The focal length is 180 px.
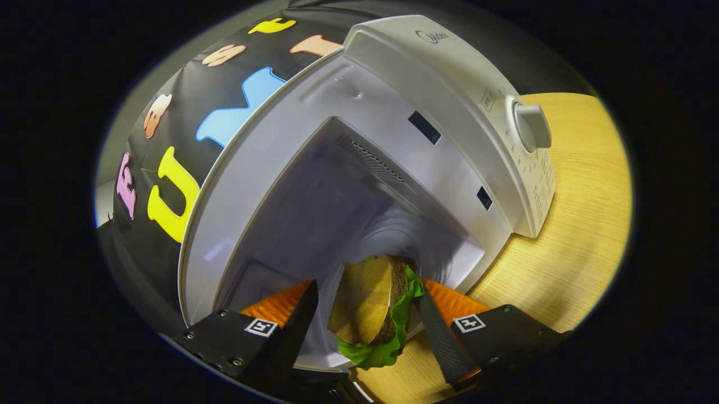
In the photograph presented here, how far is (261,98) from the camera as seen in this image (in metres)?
0.382

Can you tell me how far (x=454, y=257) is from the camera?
0.484 feet

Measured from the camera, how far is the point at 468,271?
0.130 meters

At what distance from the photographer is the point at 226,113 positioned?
36.4cm

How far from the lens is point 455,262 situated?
14.4 cm

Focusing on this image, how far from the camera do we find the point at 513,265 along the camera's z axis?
0.127m

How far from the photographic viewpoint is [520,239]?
0.443 feet

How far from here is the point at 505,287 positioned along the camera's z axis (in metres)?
0.119
